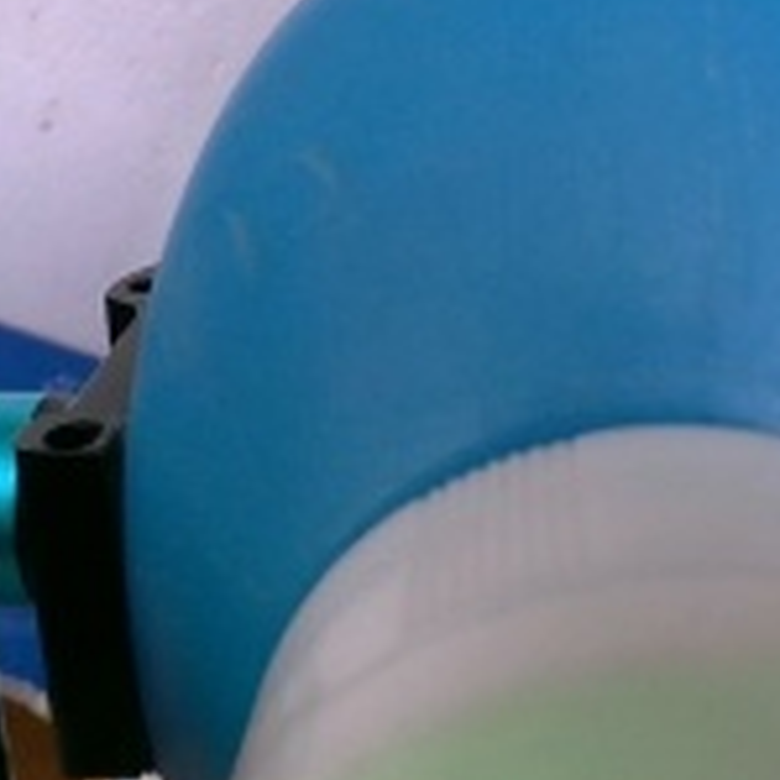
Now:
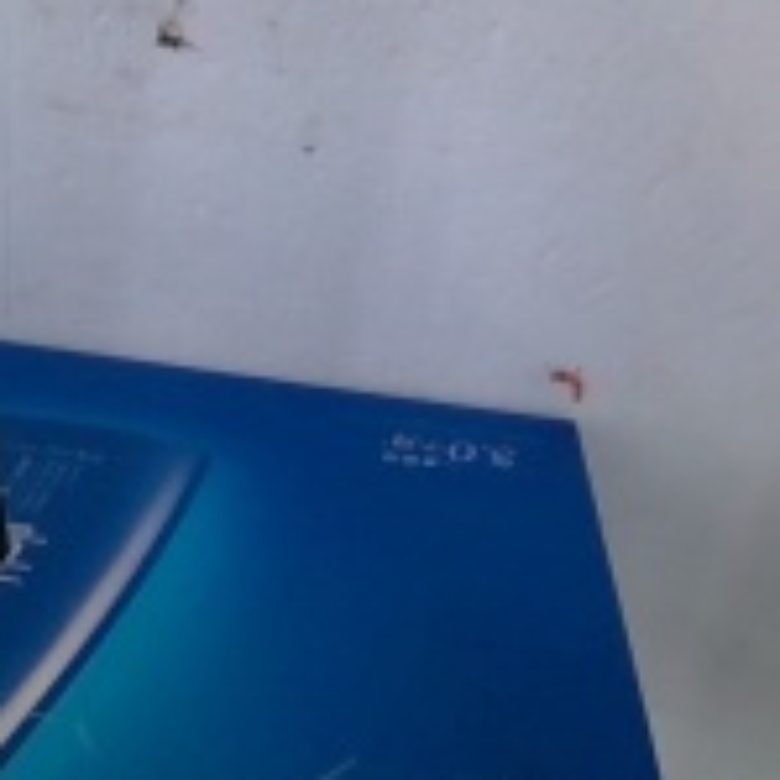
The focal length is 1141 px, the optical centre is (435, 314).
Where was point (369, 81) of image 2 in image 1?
[106, 80]
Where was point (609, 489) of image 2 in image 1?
hidden
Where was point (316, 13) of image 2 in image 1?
[72, 14]
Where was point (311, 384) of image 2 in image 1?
[8, 326]
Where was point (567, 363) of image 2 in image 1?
hidden
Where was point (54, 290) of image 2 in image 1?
out of view
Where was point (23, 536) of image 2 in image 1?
out of view
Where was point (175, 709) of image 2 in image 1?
out of view
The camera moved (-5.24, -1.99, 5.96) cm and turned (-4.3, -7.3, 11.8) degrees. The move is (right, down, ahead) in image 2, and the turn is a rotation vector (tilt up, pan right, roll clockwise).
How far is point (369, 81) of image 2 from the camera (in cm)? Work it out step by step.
Same point in image 1: (106, 80)
Lens distortion: small
With the camera's turn undone = (106, 80) rotated by (4.3, 7.3, -11.8) degrees = (205, 55)
Shift in x = 205 − 369 = -164 px
Pixels from centre = 205 − 435 = -230 px
Depth = (focal length × move right − pixels from centre × move ahead) / shift = (1141 × (-5.24) − (-230) × 5.96) / (-164) = (-5978.84 − (-1370.8)) / (-164) = -4608.04 / (-164) = 28.1 cm
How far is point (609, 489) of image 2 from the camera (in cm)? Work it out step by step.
Same point in image 1: hidden, so can't triangulate
Depth ≈ 31.9 cm
